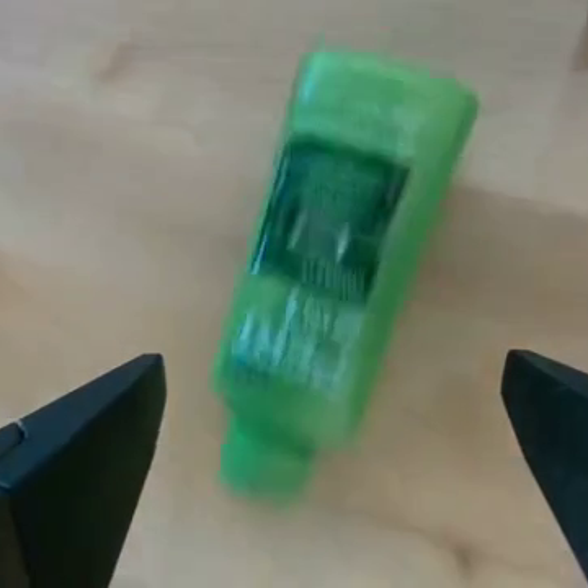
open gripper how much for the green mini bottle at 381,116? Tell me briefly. The green mini bottle at 381,116 measures 3 cm across.
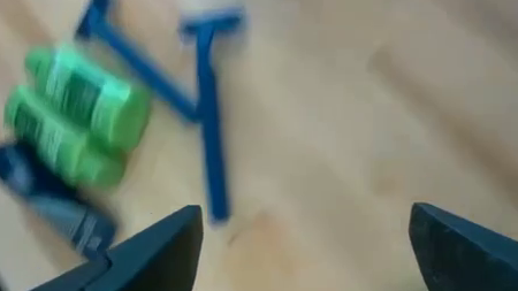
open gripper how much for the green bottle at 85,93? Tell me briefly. The green bottle at 85,93 measures 4 cm across.
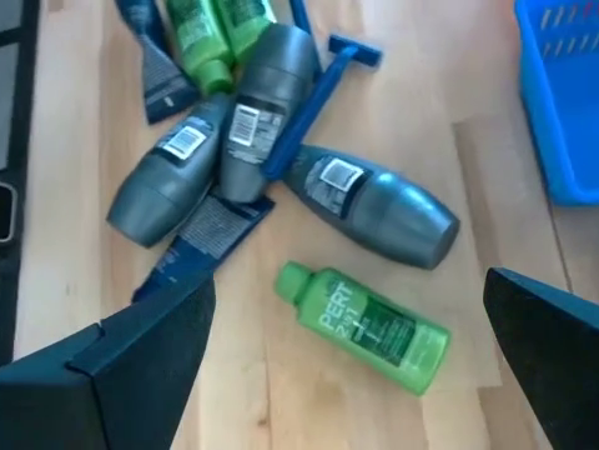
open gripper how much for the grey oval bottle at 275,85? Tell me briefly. The grey oval bottle at 275,85 measures 3 cm across.
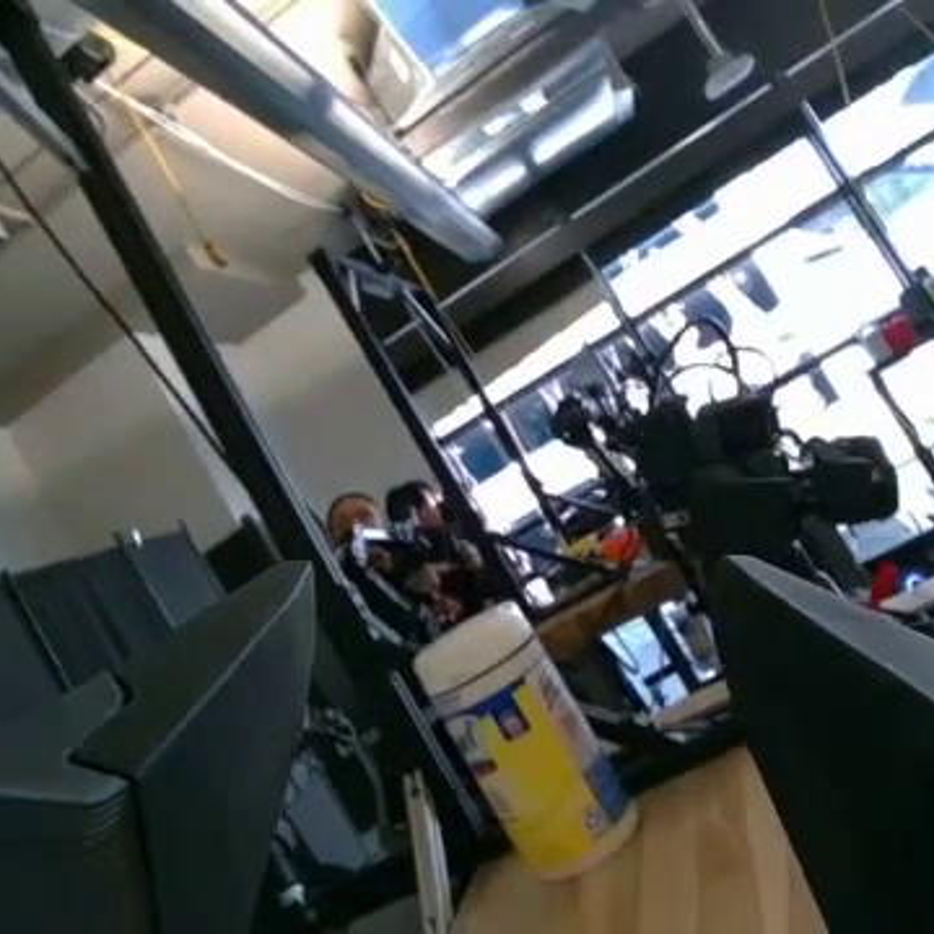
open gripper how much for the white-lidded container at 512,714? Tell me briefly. The white-lidded container at 512,714 measures 10 cm across.
